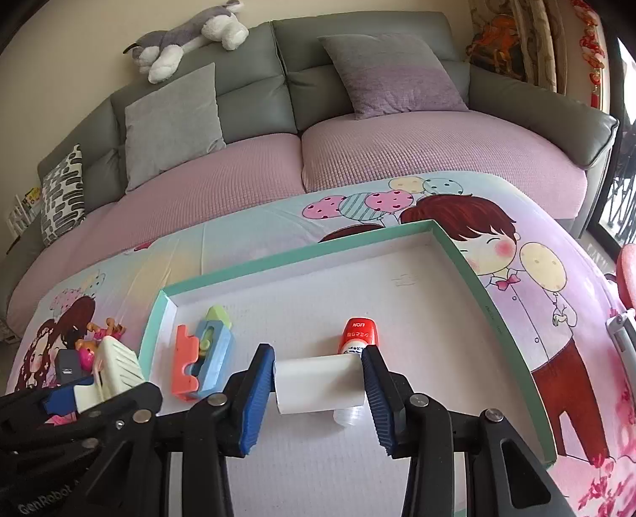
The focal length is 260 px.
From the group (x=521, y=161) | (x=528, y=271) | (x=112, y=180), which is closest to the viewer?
(x=528, y=271)

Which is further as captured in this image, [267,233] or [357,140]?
[357,140]

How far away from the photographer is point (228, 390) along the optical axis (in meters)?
0.080

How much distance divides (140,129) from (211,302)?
85.4cm

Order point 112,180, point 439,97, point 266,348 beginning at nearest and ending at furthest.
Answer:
point 266,348
point 439,97
point 112,180

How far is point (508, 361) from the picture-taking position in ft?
0.444

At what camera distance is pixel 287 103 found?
832mm

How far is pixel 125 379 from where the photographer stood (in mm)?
105

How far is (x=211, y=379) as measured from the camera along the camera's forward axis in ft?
0.561

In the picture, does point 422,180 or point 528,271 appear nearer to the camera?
point 528,271

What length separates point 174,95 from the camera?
26.88 inches

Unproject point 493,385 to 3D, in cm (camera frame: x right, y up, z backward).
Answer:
(12.6, -8.7, -13.7)

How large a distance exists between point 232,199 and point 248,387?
1.409 feet

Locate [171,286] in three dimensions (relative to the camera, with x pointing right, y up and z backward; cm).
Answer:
(-15.5, -2.7, -24.3)

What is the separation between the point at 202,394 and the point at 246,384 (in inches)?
4.61

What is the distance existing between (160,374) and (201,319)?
7.1cm

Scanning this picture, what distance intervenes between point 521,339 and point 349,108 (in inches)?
33.59

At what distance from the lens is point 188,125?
70.1 cm

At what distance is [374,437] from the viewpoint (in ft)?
0.444

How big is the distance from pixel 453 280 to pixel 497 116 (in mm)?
871

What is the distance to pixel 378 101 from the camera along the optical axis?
665 millimetres

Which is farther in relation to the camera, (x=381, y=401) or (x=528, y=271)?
(x=528, y=271)

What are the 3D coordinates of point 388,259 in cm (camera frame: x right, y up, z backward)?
(6.8, -0.1, -24.5)
